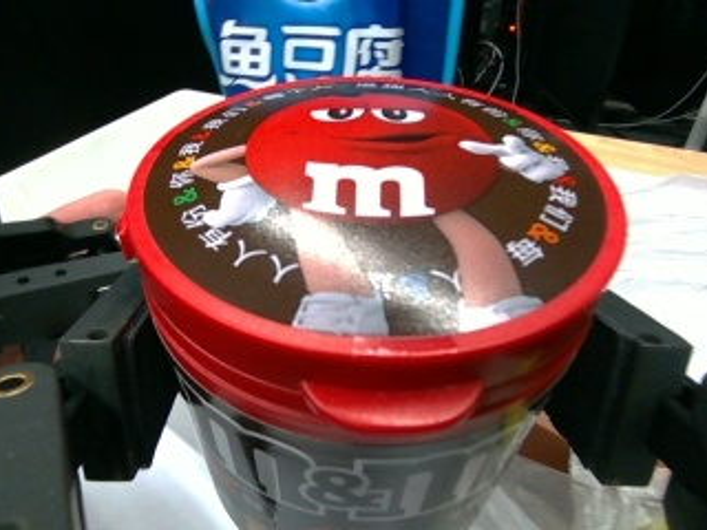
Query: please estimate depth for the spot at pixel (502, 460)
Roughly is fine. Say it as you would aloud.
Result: three inches
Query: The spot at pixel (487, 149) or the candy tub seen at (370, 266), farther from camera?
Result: the spot at pixel (487, 149)
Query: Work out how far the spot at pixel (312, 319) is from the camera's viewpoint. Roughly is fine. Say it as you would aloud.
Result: two inches
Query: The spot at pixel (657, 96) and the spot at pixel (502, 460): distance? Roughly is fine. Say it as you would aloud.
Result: eighty inches
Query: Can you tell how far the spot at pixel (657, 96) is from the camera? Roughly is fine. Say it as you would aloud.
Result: sixty-eight inches
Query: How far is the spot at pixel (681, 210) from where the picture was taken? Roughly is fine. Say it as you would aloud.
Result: fifteen inches
